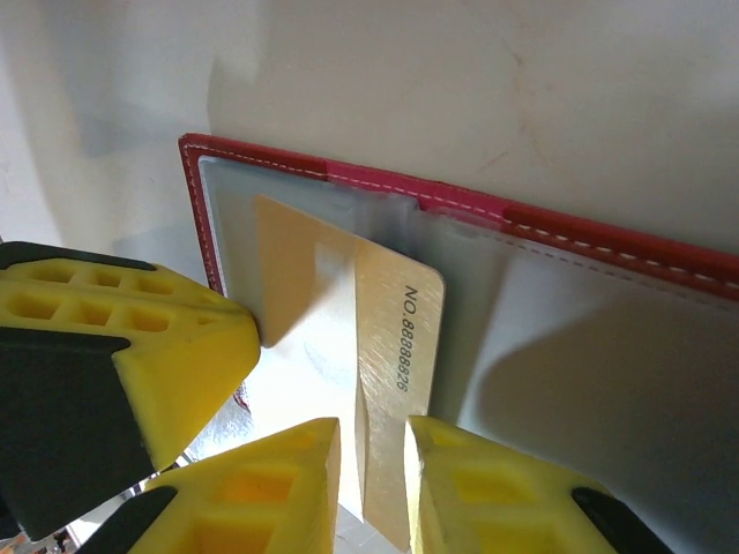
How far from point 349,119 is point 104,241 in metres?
0.208

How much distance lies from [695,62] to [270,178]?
0.260 ft

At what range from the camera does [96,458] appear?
0.340 feet

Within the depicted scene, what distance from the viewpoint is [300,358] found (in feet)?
0.372

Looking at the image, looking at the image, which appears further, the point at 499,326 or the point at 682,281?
the point at 499,326

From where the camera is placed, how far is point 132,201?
194 mm

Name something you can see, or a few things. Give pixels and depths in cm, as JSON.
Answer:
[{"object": "dark red card holder", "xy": [577, 226], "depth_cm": 6.8}, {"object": "gold credit card", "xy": [398, 336], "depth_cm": 8.7}]

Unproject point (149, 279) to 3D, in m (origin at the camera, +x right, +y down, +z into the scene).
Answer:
(-0.063, 0.001, 0.131)

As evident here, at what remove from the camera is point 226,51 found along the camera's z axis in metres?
0.112

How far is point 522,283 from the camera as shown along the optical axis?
0.259 ft

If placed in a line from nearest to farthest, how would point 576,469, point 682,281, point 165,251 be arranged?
point 682,281
point 576,469
point 165,251

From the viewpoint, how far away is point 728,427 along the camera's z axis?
0.212 ft

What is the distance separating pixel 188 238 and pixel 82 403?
0.268ft

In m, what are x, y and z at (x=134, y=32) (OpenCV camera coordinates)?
(-0.072, -0.076, 0.139)

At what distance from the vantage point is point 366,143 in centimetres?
9.2

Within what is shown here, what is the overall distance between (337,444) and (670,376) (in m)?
0.057

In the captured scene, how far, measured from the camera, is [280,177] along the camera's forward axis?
0.103 metres

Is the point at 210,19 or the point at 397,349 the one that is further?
the point at 210,19
